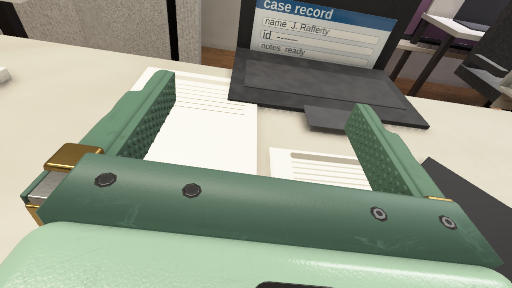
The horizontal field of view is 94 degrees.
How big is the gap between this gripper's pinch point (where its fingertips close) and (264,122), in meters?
0.447

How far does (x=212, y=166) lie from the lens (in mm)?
455

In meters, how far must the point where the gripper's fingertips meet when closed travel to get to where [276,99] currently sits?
0.516

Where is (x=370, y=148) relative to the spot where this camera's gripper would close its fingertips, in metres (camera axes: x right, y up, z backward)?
(0.055, -0.029, 0.024)

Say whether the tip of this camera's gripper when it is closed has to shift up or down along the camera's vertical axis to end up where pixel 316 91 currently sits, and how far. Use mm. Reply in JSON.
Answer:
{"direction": "up", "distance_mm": 131}

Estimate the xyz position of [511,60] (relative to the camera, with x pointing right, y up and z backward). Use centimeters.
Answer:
(201.4, 65.8, -188.0)

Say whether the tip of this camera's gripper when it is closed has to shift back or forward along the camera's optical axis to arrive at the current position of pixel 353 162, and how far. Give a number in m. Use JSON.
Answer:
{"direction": "forward", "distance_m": 0.385}

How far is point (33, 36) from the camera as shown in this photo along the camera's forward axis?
1777 millimetres

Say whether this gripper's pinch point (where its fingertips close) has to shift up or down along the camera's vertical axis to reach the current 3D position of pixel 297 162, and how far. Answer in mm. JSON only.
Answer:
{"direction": "down", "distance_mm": 66}

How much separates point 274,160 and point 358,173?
0.184m

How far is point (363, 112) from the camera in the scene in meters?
0.140

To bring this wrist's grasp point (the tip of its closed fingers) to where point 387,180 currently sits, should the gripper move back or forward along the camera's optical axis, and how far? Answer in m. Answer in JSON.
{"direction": "back", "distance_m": 0.042}

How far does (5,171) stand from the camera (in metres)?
0.390

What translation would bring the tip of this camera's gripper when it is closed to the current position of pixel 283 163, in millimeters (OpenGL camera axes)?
(51, -67, -348)

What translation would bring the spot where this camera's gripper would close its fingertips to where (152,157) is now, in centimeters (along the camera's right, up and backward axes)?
(-20.0, -5.2, -29.7)

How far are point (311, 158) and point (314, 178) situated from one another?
5.6cm

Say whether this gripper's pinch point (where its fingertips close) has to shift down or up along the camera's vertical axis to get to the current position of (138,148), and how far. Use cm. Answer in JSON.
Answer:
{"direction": "down", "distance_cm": 2.8}

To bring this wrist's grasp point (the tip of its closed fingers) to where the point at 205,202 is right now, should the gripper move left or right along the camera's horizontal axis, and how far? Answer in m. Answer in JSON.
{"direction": "left", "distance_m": 0.018}

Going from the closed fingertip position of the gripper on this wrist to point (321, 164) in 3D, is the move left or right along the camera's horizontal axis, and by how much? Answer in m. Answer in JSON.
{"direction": "right", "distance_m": 0.135}
